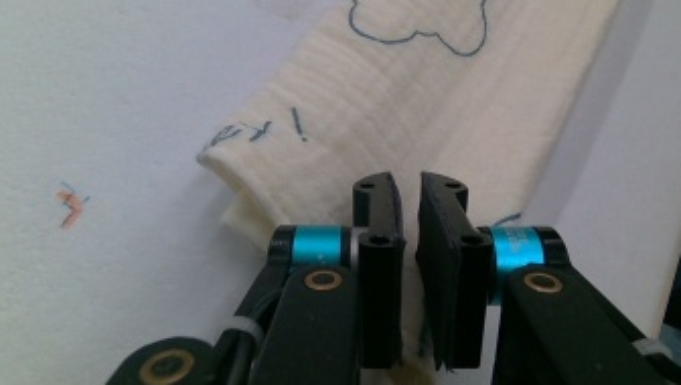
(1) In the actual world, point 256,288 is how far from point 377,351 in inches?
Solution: approx. 1.0 inches
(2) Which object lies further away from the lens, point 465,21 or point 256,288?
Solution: point 465,21
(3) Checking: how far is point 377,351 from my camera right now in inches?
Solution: approx. 3.1 inches
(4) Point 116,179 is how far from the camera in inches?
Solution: approx. 4.9 inches
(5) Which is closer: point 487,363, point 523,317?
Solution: point 523,317
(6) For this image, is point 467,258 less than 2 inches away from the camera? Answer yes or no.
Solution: no
